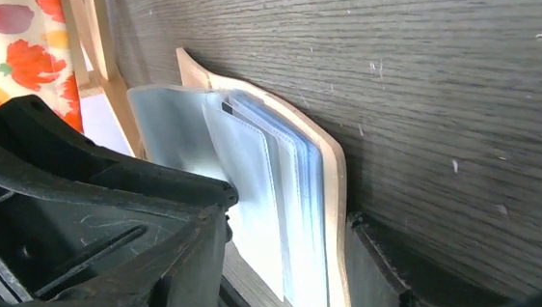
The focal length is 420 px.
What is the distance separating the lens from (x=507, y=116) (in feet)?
0.278

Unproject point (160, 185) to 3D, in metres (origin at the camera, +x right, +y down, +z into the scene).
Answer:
(-0.055, 0.017, 0.214)

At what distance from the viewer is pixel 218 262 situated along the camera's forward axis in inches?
5.22

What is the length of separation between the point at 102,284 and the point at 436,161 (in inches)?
3.27

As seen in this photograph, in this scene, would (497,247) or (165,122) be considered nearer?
(497,247)

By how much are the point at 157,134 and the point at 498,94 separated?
0.187 metres

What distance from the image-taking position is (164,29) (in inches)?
10.42

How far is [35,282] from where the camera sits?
0.547ft

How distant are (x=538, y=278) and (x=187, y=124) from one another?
0.556 feet

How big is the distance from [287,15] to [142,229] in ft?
0.340

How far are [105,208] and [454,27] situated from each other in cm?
14.3

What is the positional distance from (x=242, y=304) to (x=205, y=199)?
0.501 feet

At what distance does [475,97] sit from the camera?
0.090 m

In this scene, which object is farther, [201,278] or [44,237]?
[44,237]

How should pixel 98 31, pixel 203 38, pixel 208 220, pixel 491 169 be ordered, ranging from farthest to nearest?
pixel 98 31 → pixel 203 38 → pixel 208 220 → pixel 491 169

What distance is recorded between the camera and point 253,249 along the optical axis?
0.720ft

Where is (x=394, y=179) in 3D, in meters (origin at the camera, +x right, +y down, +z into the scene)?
(0.037, 0.008, 0.123)

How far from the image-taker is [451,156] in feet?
0.331

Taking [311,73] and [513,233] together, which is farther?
[311,73]

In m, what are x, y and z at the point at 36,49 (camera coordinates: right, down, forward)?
(-0.162, -0.071, 0.297)

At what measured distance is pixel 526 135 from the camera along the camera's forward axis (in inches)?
3.24

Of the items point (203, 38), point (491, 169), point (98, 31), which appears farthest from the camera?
point (98, 31)

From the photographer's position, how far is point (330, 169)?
138 millimetres
